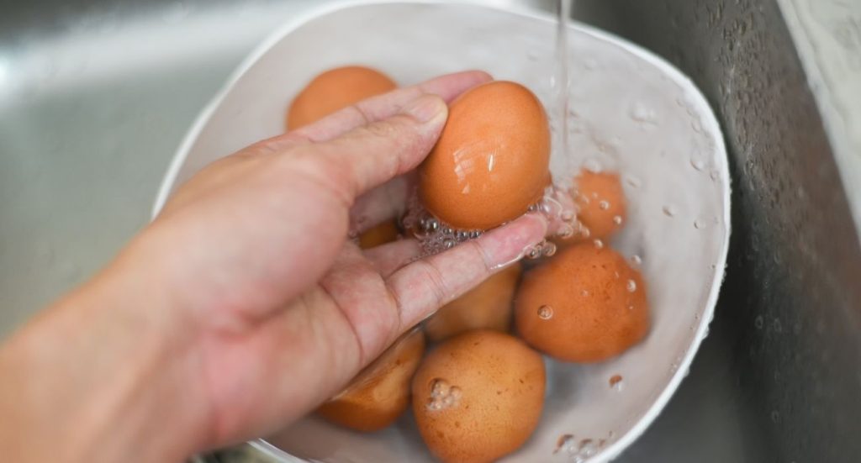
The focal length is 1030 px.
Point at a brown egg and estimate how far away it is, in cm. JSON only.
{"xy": [488, 158], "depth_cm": 35.1}
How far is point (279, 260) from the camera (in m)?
0.316
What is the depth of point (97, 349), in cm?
29.9
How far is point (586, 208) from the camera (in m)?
0.403
